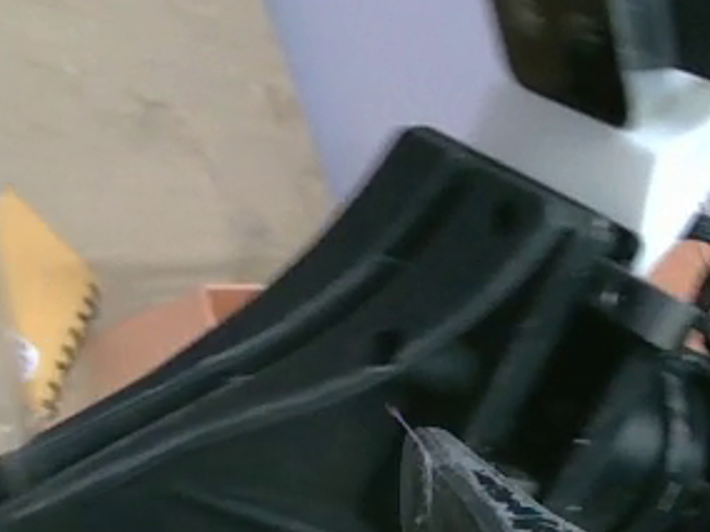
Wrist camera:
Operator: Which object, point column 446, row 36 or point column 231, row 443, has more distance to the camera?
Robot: Point column 446, row 36
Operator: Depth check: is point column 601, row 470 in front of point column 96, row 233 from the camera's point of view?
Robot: Yep
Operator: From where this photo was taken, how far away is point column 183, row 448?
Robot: About 19.1 cm
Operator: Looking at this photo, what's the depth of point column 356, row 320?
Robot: About 20.6 cm
